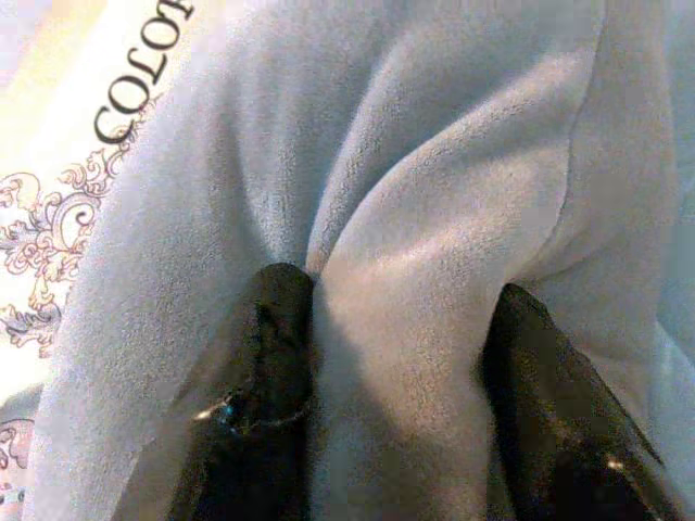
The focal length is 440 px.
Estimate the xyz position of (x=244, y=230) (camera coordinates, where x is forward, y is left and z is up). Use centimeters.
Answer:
(10.3, 2.4, 0.6)

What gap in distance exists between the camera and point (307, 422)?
0.221 feet

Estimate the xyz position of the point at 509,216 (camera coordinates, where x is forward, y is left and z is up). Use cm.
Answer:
(8.2, -3.0, 0.8)

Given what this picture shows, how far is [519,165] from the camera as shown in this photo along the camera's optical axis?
88 mm

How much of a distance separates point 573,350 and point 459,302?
19mm

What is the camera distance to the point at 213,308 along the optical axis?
97 millimetres

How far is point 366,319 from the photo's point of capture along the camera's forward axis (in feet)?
0.251

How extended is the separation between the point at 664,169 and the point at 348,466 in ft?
0.332

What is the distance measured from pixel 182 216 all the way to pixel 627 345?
0.112m

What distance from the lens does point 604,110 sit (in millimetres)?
97

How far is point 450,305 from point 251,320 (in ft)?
0.109

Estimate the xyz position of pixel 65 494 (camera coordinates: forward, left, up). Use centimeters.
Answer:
(8.6, 5.5, -4.6)

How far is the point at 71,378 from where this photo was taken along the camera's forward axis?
0.092 m

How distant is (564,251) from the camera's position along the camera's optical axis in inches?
3.77

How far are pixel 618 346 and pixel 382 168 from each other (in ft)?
0.238

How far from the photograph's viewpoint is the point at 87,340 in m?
0.093

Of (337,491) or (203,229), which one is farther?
(203,229)

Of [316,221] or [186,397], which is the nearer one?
[186,397]

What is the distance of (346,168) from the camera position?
9.7 cm

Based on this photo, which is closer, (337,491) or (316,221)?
(337,491)

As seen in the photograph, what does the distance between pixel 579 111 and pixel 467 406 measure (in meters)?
0.068
